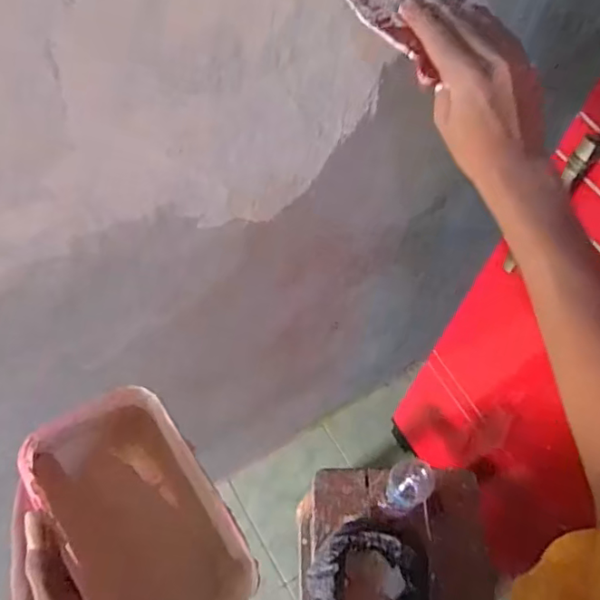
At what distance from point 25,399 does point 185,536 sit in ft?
0.951

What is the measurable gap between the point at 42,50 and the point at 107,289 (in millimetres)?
272

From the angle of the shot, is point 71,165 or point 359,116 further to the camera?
point 359,116

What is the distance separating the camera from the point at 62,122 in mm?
405

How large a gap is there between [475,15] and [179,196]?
0.295m

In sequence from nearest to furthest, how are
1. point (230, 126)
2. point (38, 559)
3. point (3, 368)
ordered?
point (38, 559) → point (230, 126) → point (3, 368)

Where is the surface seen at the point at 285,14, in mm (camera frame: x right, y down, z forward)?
(-12, -221, 438)

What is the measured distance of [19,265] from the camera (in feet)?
1.589

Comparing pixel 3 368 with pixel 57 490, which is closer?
pixel 57 490

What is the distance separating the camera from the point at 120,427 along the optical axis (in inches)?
18.70

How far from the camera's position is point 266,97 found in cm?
49.9

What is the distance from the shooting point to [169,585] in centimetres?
45.2

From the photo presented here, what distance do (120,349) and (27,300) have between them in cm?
16.3

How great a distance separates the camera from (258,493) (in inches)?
54.92

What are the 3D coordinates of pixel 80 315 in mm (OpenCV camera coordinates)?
(-232, 17, 586)

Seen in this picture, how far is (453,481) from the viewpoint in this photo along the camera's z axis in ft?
3.206

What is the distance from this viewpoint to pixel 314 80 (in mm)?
513

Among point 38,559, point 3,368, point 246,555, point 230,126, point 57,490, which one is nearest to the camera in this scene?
point 38,559

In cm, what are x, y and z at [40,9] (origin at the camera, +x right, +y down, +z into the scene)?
(-15.6, -17.4, 33.9)

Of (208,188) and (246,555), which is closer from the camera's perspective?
(246,555)

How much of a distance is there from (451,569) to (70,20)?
975mm

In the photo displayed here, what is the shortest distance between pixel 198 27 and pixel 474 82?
0.205m

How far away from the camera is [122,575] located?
0.446m
